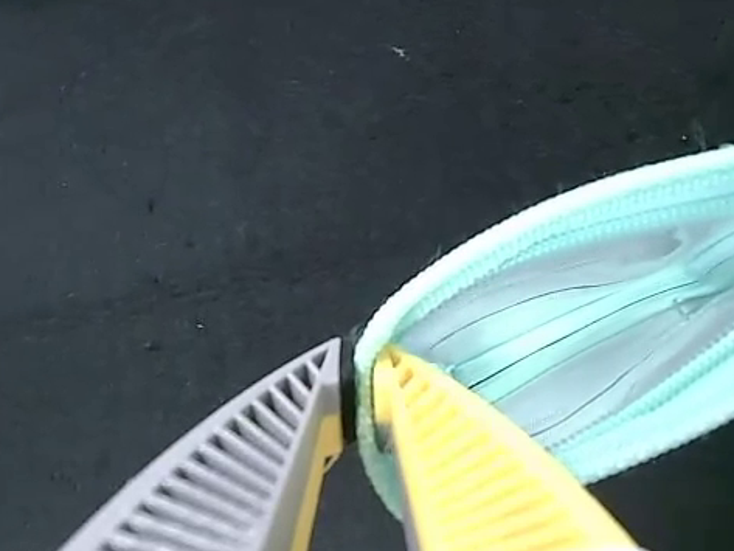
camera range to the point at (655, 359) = 6 inches
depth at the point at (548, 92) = 12 inches
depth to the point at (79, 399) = 13 inches
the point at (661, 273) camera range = 6 inches
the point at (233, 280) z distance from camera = 13 inches
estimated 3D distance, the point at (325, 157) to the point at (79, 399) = 6 inches
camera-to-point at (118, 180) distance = 14 inches
